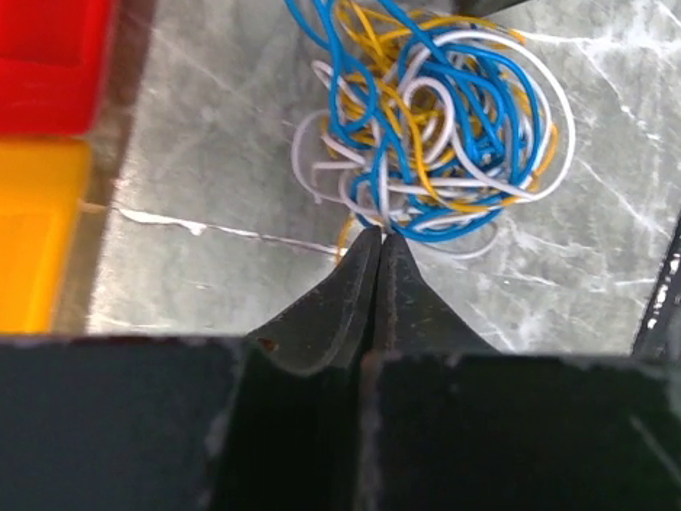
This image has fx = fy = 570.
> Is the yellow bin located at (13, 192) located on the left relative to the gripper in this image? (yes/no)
yes
